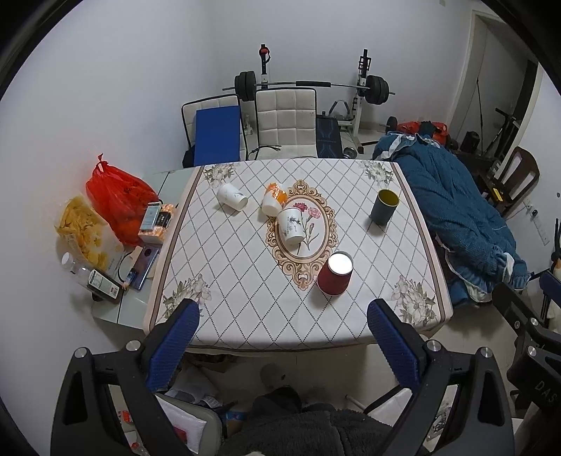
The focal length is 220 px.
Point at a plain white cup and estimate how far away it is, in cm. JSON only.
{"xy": [228, 195], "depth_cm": 65.8}
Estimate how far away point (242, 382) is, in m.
0.976
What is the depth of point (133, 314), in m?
0.501
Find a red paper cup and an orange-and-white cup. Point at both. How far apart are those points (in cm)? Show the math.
Red paper cup: pixel (333, 277), depth ≈ 46.1 cm
Orange-and-white cup: pixel (275, 196), depth ≈ 63.0 cm
Difference across the image ≈ 24.9 cm
Depth difference = 63.0 − 46.1 = 16.9 cm
Total distance = √(difference across the image² + depth difference²) = √(24.9² + 16.9²) = 30.1 cm
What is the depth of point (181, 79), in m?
1.006
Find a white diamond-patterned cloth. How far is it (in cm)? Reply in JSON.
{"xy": [252, 306], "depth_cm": 51.9}
